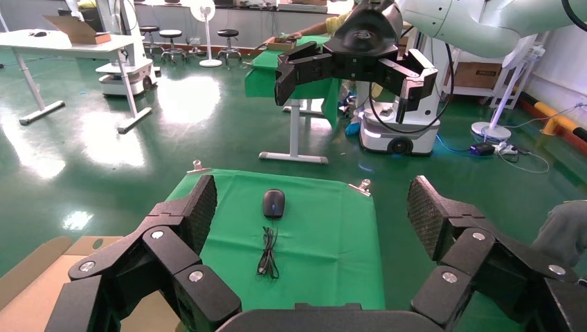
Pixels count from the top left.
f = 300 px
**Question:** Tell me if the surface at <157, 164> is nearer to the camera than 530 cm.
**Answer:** yep

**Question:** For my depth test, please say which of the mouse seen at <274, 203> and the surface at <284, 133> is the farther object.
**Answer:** the surface at <284, 133>

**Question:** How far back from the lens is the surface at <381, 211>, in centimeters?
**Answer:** 182.7 cm

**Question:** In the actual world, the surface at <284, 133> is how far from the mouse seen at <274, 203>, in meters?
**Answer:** 1.823 m

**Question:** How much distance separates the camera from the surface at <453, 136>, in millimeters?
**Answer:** 2755 mm

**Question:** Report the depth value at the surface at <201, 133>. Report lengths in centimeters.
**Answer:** 254.8 cm

